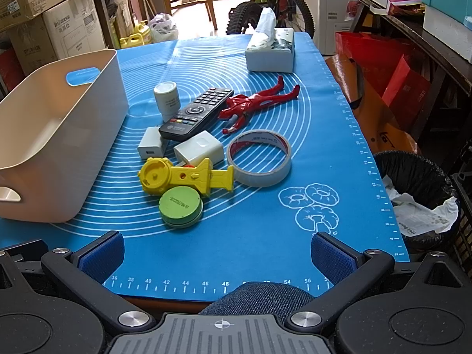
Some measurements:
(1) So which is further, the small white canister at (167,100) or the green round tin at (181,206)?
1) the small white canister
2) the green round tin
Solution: 1)
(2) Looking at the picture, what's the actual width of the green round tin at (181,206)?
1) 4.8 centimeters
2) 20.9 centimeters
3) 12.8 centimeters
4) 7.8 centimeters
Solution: 1)
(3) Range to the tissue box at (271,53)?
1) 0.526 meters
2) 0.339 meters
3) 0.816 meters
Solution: 1)
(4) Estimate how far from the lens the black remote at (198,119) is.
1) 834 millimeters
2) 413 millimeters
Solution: 2)
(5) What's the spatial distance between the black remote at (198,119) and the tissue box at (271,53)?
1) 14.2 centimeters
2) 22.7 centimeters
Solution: 2)
